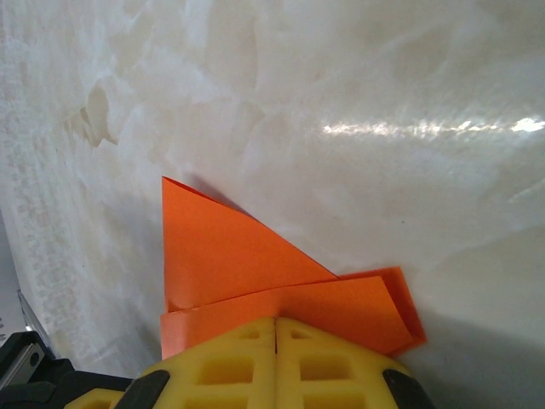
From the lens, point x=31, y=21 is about 8.0 inches away.
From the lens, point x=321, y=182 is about 2.9 inches away.
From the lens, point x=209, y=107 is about 3.8 inches away.
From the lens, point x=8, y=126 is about 13.1 inches away.
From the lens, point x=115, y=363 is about 9.2 inches away.
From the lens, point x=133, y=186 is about 5.7 inches away.
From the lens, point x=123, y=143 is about 5.7 inches away.
